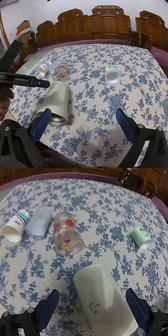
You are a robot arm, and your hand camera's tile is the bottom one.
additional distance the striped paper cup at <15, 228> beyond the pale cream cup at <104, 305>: 7 cm
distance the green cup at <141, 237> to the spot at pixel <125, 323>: 24 cm
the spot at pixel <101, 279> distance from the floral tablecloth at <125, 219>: 29 cm
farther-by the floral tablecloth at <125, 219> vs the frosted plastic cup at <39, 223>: 11 cm
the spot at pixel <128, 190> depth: 54 cm
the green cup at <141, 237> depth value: 25 cm
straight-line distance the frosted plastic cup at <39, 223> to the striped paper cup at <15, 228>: 7 cm
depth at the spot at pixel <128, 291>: 10 cm
